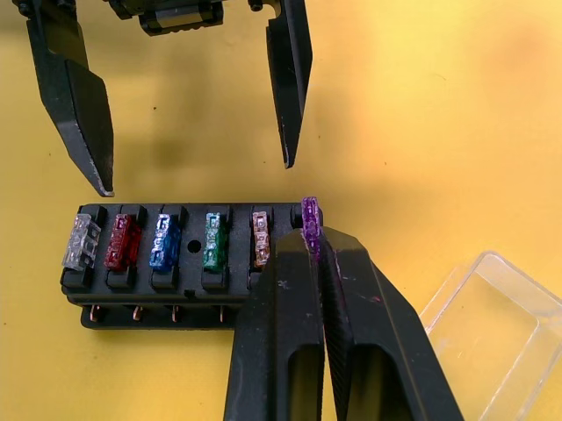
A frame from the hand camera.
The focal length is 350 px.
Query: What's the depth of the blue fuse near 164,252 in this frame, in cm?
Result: 11.2 centimetres
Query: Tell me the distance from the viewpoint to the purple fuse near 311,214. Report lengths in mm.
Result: 98 millimetres
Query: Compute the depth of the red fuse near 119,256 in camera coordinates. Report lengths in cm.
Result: 11.1 centimetres
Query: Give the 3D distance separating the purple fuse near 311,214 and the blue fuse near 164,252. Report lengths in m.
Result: 0.050 metres
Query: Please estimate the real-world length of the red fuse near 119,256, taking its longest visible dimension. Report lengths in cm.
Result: 1.9 centimetres
